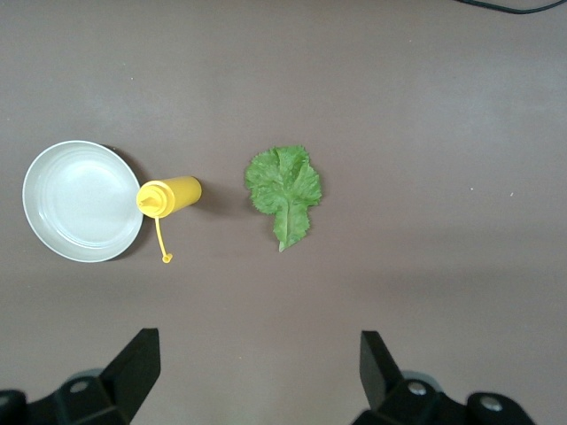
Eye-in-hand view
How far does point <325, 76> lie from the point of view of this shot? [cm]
Depth: 52.7 cm.
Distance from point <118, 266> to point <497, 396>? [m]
It's about 0.607 m.
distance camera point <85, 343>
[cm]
62.0 cm from the camera.
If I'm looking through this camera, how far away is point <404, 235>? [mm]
564 mm from the camera.
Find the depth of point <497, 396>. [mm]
Roughly 98 mm from the viewpoint.
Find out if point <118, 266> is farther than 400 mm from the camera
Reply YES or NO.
YES
